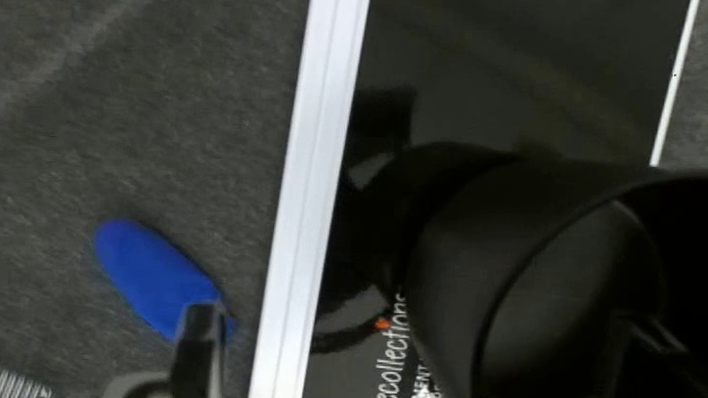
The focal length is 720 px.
The surface at 300,387 lies at roughly 25 centimetres from the camera.
The nearer to the camera, of the surface at 163,394 and the surface at 396,176, is the surface at 163,394.
Of the surface at 477,209 and the surface at 616,39, the more remote from the camera is the surface at 616,39.
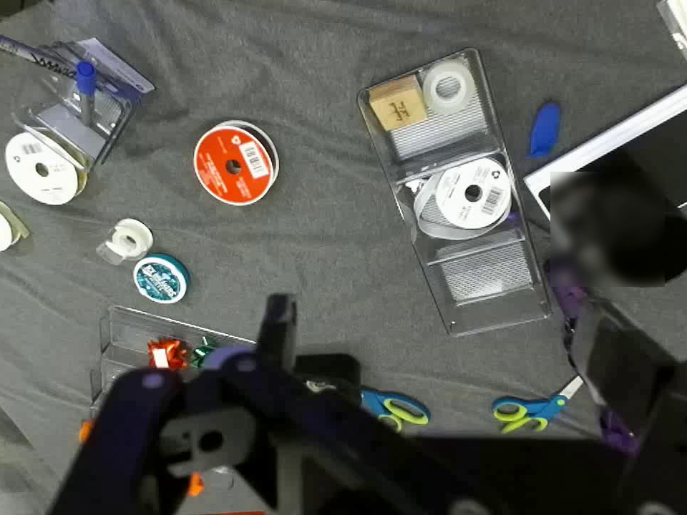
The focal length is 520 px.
The surface at 50,59 lies at roughly 59 centimetres from the camera.
The nearer to the camera, of the surface at 625,302 and the surface at 36,344, is the surface at 625,302.
Of the surface at 509,178 and the surface at 509,400, the more remote from the camera is the surface at 509,400.
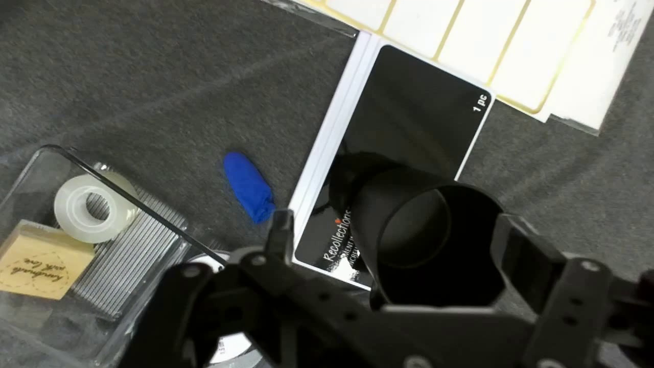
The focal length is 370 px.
The surface at 242,312 lies at roughly 11 centimetres from the camera.
The nearer to the camera, of the surface at 600,191 and the surface at 157,332, is the surface at 157,332.
